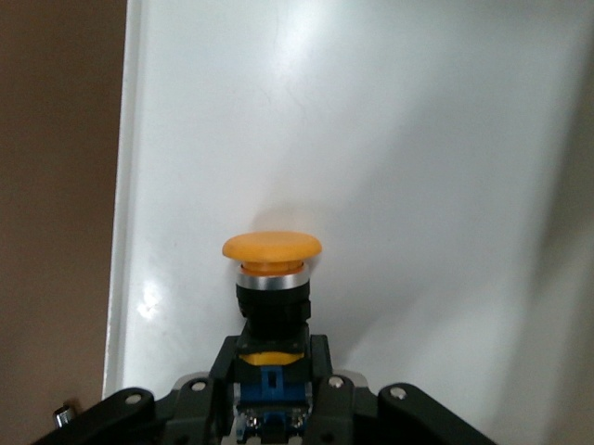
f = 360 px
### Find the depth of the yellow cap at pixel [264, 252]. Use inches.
5.2 in

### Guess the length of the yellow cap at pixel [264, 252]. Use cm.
3.7 cm

